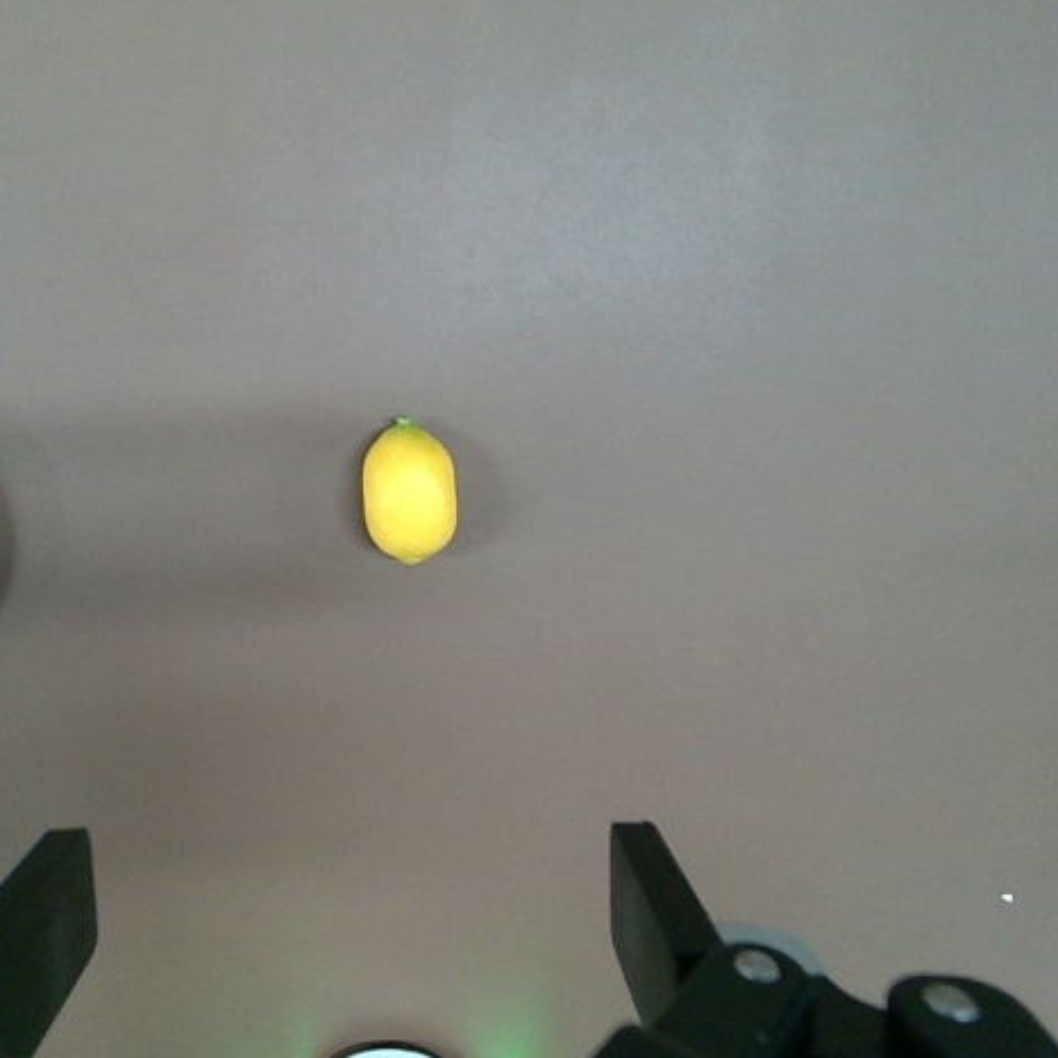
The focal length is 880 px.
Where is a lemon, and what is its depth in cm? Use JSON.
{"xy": [409, 480], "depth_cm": 53.9}
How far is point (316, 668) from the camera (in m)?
0.63
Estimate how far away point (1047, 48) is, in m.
0.53
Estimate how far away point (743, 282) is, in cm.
56.1
